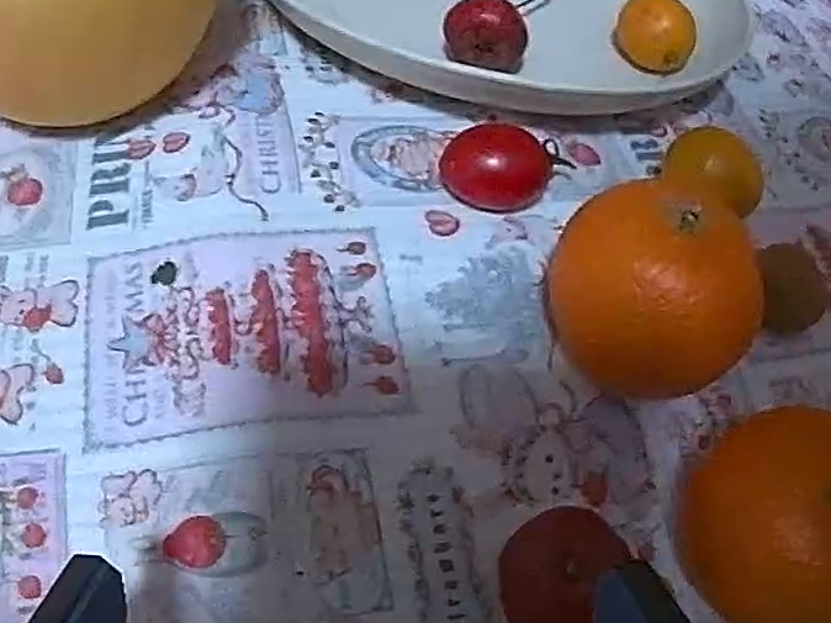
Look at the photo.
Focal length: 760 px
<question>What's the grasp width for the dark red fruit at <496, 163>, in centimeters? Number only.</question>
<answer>3.0</answer>
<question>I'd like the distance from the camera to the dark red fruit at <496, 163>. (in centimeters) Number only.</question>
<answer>19.0</answer>
